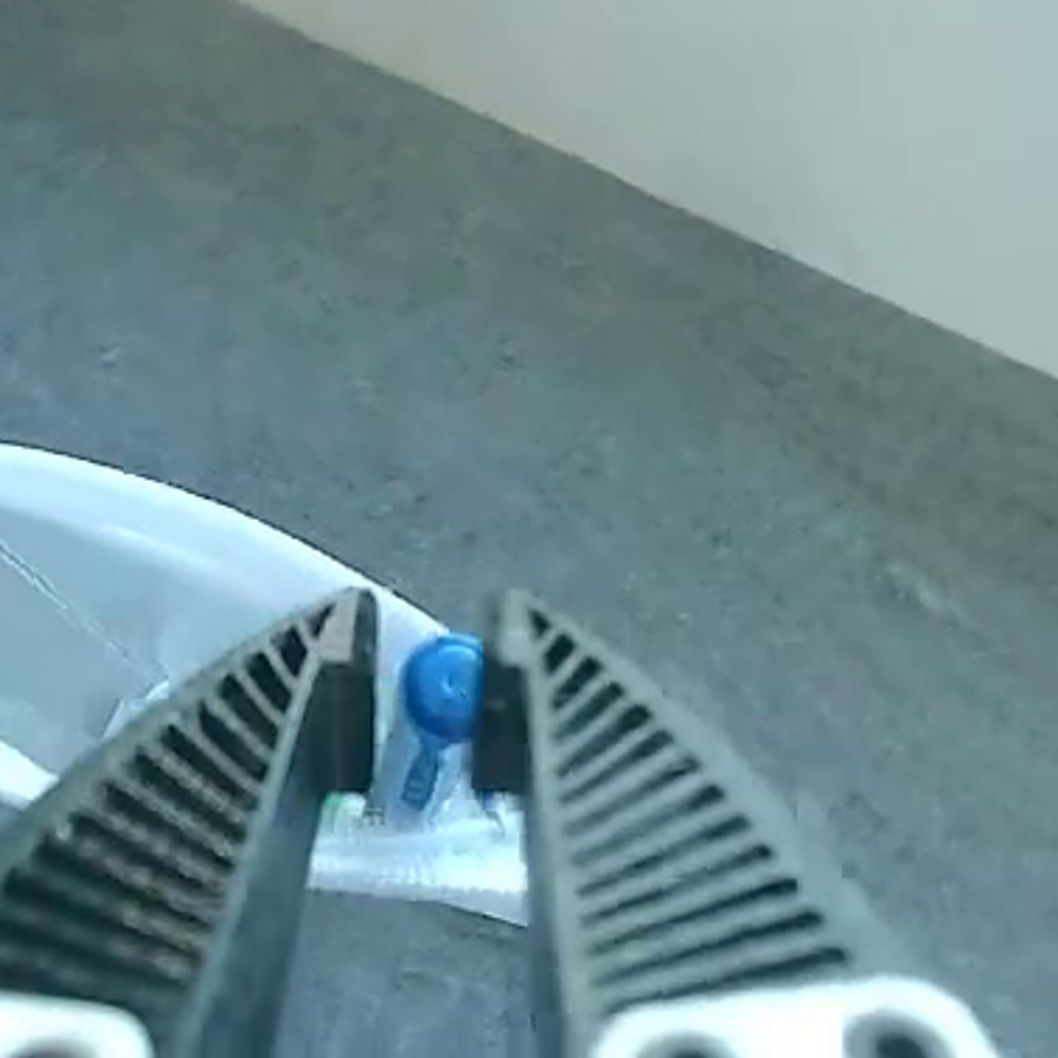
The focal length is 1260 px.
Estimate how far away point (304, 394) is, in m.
0.476
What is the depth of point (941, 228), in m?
0.485
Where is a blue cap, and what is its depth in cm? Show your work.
Pixel: (442, 677)
Opposite edges: (442, 635), (442, 742)
Size in the image = 742 - 635 = 107 px
Physical size ≈ 1.0 cm
Distance = focal length * physical size / size in the image = 1260 * 1.0 / 107 = 11.8 cm
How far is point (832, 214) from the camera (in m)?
0.514
